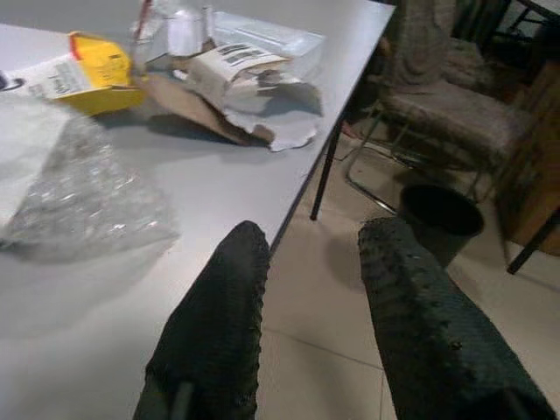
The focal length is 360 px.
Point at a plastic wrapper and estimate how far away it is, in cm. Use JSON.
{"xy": [88, 207], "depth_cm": 17.1}
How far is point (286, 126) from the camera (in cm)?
29.1
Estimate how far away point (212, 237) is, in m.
0.199
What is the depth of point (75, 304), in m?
0.157
